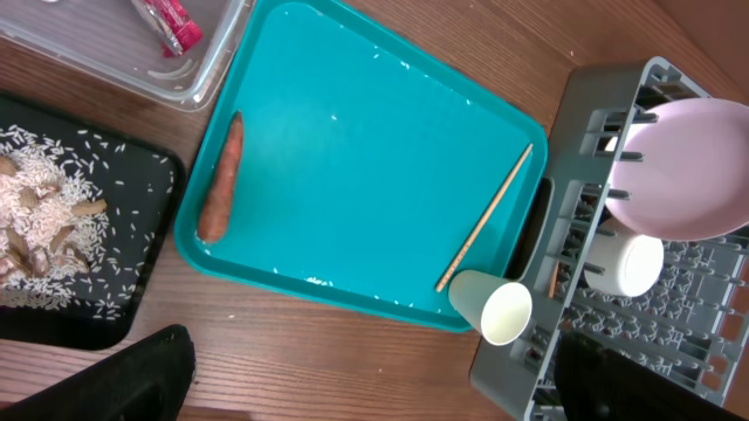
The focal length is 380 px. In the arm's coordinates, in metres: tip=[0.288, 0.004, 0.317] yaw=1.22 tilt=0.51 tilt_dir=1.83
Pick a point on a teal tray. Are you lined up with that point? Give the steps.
Teal tray: pixel (386, 144)
Spot straight below the gripper: (242, 194)
Error right in the image ~ 0.160 m
Error up in the image ~ 0.051 m
Image right, in the arm's axes = (cos(yaw), sin(yaw)) = (cos(1.22), sin(1.22)) = (0.344, 0.939)
Image up, in the arm's axes = (-sin(yaw), cos(yaw)) = (-0.939, 0.344)
Move = error right * image right + error up * image up = 0.160 * (0.344, 0.939) + 0.051 * (-0.939, 0.344) = (0.007, 0.168) m
Goal = tip + move = (0.288, 0.004) + (0.007, 0.168) = (0.295, 0.172) m
Distance to move = sqrt(0.007**2 + 0.168**2) = 0.168 m
Lined up (within 0.02 m)? 0.168 >= 0.02, so no
